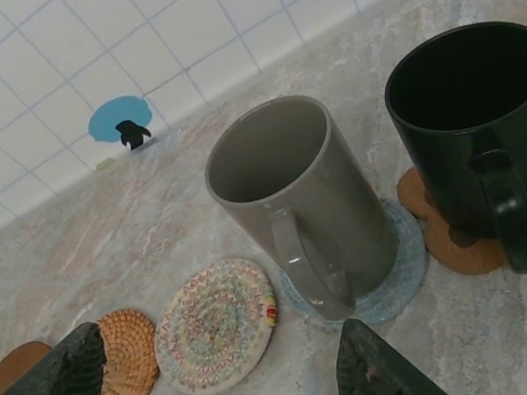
Question: If a cloth is pulled across the picture starting from the left edge, which gets covered first: the black mug at (475, 95) or the grey mug at (307, 207)?
Answer: the grey mug

Question: If this photo were rotated 90 degrees counterclockwise, would the black mug at (475, 95) be above or below the grey mug at (307, 207)?
Answer: above

